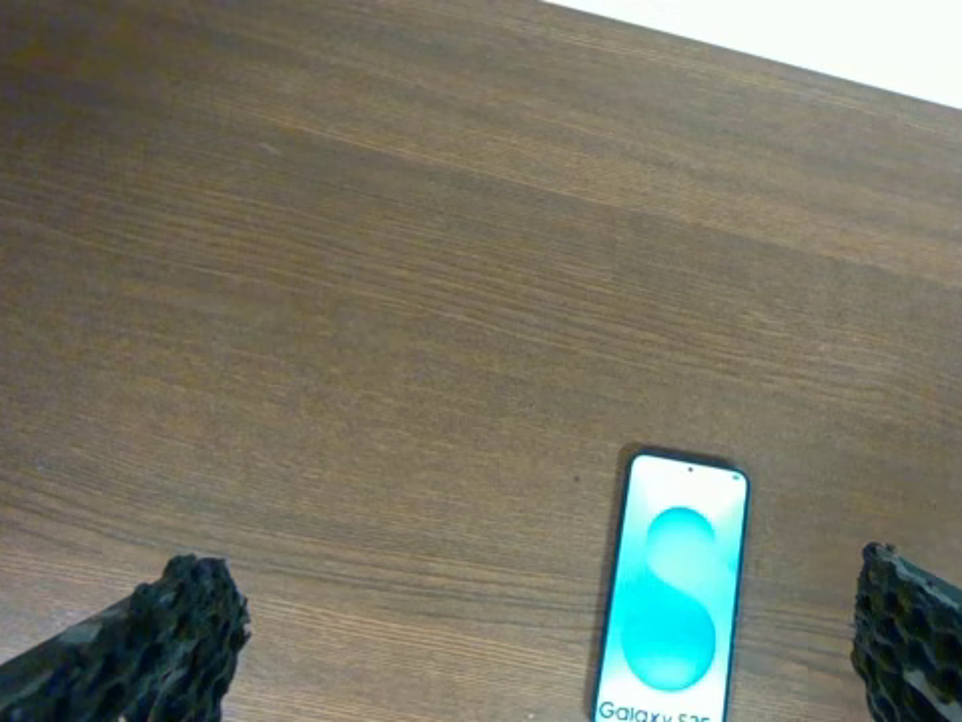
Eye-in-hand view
### how far till the fingertips are even with the phone at pixel (682, 528)
(1) 0.233 meters
(2) 0.351 meters
(1) 0.233 meters

### Which direction and how far sideways to align the fingertips with the phone at pixel (682, 528)?
(1) left 0.078 meters
(2) right 0.078 meters
(2) right 0.078 meters

